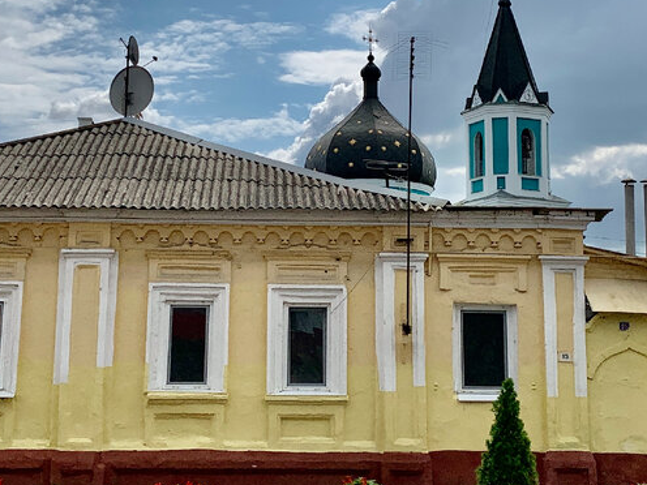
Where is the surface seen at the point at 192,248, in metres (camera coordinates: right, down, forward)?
(-1.90, 0.08, 16.74)

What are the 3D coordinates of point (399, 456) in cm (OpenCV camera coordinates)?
(108, 301, 1627)

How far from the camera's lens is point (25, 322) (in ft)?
54.3

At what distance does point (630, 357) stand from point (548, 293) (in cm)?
161

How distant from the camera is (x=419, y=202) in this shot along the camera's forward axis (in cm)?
1700

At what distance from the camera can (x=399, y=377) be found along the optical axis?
54.1 ft

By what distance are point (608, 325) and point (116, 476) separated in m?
7.43

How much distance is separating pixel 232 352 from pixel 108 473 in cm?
239

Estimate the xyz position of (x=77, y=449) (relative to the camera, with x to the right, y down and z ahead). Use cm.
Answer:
(-343, 288, 1623)

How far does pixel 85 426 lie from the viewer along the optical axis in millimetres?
16294

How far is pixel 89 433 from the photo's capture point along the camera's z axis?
16280mm

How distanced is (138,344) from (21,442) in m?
2.11

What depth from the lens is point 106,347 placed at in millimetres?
16438

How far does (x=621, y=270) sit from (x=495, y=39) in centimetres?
2494

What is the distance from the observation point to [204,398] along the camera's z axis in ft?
53.9

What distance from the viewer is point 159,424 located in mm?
16430

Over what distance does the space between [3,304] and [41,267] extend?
29.4 inches

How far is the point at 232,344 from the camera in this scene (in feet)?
54.4
